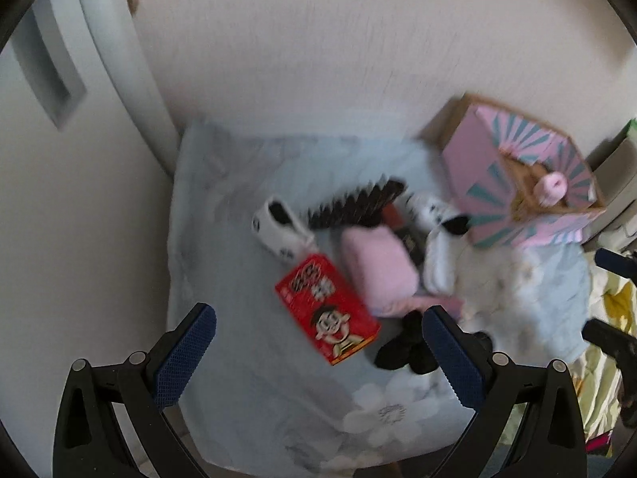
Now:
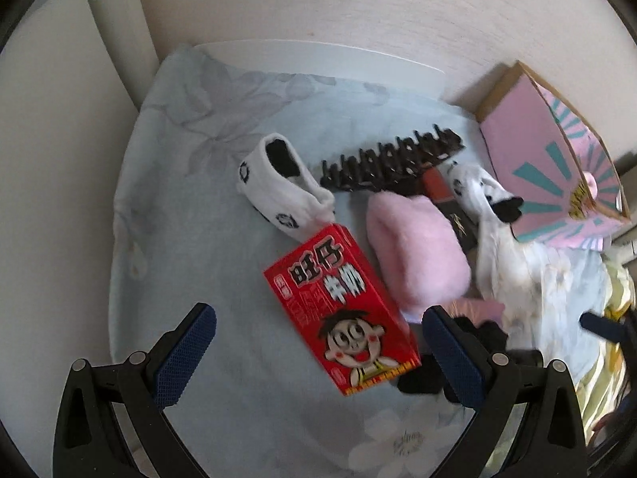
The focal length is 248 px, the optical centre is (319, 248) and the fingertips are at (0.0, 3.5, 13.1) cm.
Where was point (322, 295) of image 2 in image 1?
[310, 298]
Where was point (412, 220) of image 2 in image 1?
[369, 246]
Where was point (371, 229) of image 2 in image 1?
[344, 252]
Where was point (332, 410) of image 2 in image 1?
[326, 380]
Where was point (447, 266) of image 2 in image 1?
[397, 274]
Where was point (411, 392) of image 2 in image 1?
[385, 367]
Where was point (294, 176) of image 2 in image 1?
[289, 223]
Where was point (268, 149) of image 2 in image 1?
[270, 208]
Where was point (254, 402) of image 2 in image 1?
[269, 377]
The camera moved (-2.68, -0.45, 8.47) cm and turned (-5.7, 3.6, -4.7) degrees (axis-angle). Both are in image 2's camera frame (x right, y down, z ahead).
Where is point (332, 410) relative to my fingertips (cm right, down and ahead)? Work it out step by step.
Match in image 1: (326, 380)
Lens distortion: too large to triangulate
Depth by eye: about 15.6 cm
Right of the camera: about 1.0 cm
Down from the camera: about 12.1 cm
From the fingertips = (right, down, depth) - fingertips = (1.0, 12.1, 15.6) - (0.0, 3.5, 13.1) = (1.0, 8.6, 2.5) cm
Between the fingers? no
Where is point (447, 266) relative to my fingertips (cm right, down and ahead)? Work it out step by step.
Match in image 1: (397, 274)
Lens distortion: too large to triangulate
Depth by eye: about 14.3 cm
Right of the camera: about 8.2 cm
Down from the camera: about 1.2 cm
From the fingertips = (right, down, depth) - fingertips = (8.2, 1.2, 14.3) - (0.0, 3.5, 13.1) = (8.2, -2.3, 1.2) cm
Between the fingers? no
